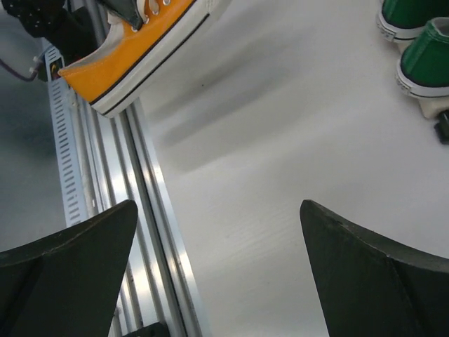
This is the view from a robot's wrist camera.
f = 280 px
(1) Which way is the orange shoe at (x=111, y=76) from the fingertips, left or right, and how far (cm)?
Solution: 12.3cm left
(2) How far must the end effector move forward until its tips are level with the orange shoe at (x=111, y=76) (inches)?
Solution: 7.8in
